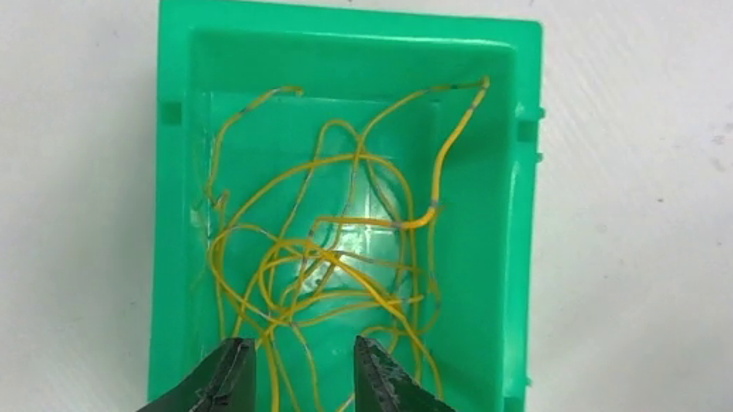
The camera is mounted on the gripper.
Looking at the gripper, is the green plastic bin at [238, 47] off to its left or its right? Left, no doubt.
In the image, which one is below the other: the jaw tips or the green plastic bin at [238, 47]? The jaw tips appear below the green plastic bin at [238, 47] in the image.
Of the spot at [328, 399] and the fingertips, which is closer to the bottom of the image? The spot at [328, 399] is nearer the bottom of the image than the fingertips.
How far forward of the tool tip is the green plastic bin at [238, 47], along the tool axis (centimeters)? Something like 10.2 cm.
